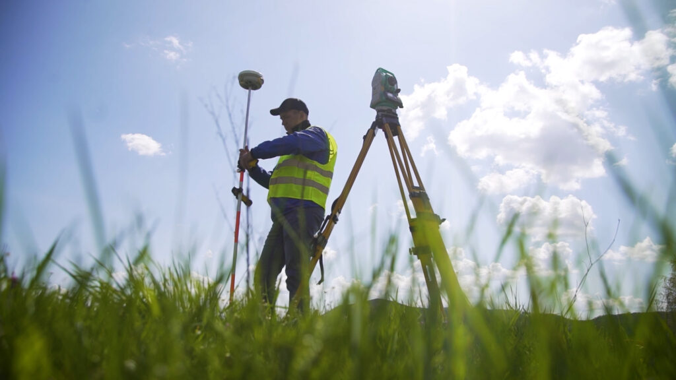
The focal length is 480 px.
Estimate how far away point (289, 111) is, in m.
4.331
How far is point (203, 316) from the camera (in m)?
1.693
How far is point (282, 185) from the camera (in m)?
3.872
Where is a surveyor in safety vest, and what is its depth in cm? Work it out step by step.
Pixel: (292, 195)
Edges: (272, 305), (300, 100)
Size in pixels = √((300 − 272)² + (305 − 100)²) = 207 px
Real size ≈ 164.2 cm
Distance = focal length × real size ÷ size in pixels = 480 × 164.2 ÷ 207 = 380.8 cm
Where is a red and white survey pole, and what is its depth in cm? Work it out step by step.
Pixel: (250, 86)
Edges: (232, 301), (252, 72)
Size in pixels = √((252 − 232)² + (301 − 72)²) = 230 px
Real size ≈ 199.0 cm
Distance = focal length × real size ÷ size in pixels = 480 × 199.0 ÷ 230 = 415.3 cm
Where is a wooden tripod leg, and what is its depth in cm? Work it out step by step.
Pixel: (337, 211)
Edges: (289, 307), (374, 123)
Size in pixels = √((374 − 289)² + (307 − 123)²) = 203 px
Real size ≈ 144.6 cm
Distance = focal length × real size ÷ size in pixels = 480 × 144.6 ÷ 203 = 341.9 cm
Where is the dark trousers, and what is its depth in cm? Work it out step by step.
Pixel: (288, 251)
Edges: (268, 303), (305, 208)
Size in pixels = √((305 − 268)² + (303 − 208)²) = 102 px
Real size ≈ 76.7 cm
Distance = focal length × real size ÷ size in pixels = 480 × 76.7 ÷ 102 = 360.9 cm
